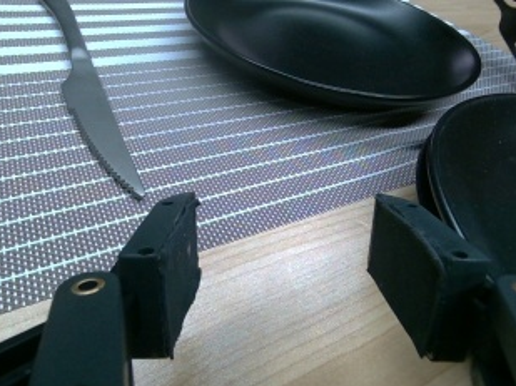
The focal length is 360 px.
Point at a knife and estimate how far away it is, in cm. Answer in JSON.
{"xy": [82, 87], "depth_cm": 20.0}
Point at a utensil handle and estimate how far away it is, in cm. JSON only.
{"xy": [65, 22], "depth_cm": 25.1}
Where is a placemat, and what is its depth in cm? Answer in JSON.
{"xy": [279, 157], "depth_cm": 18.7}
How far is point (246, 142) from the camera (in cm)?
19.1
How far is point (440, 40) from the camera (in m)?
0.282
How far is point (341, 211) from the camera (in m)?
0.167
